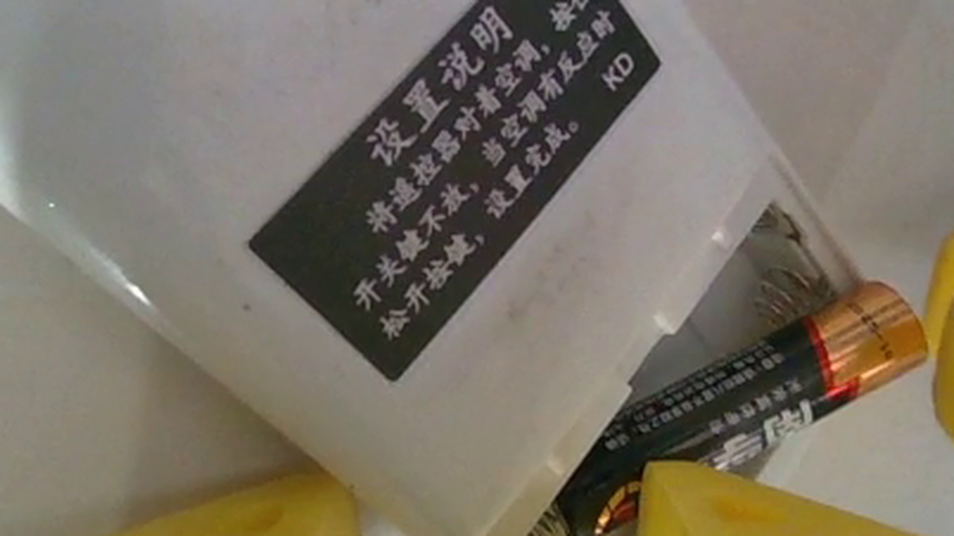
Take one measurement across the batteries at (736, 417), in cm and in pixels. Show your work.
Real size ≈ 1.0 cm
Endpoints: (711, 366), (757, 457)
Apparent size = √((757 - 711)² + (457 - 366)²) = 102 px
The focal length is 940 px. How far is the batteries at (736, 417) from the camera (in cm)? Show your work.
Distance = focal length · real size / apparent size = 940 · 1.0 / 102 = 9.2 cm
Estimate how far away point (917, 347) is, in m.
0.100
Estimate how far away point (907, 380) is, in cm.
14.0
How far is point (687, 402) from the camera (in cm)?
9.5
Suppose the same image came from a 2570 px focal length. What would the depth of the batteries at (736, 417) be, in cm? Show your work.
Distance = focal length · real size / apparent size = 2570 · 1.0 / 102 = 25.2 cm
